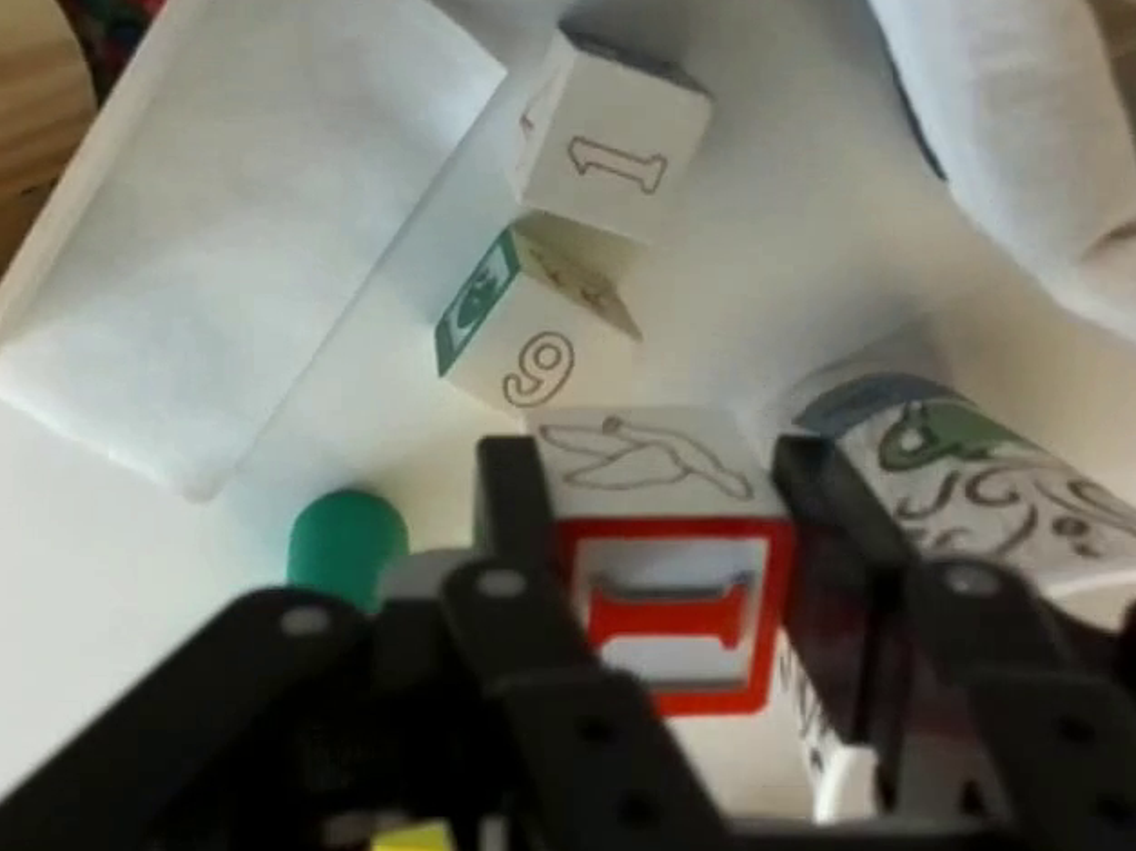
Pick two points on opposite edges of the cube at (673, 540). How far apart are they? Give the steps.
True size ≈ 3.9 cm
Edges: (646, 408), (709, 716)
Apparent size = √((709 − 646)² + (716 − 408)²) = 314 px
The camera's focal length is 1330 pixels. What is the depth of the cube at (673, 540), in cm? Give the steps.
Depth = focal length × true size / apparent size = 1330 × 3.9 / 314 = 16.5 cm
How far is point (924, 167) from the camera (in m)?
0.284
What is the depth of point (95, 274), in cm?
28.6
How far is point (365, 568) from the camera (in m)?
0.283
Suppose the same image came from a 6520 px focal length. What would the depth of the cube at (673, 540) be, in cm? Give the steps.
Depth = focal length × true size / apparent size = 6520 × 3.9 / 314 = 81.0 cm
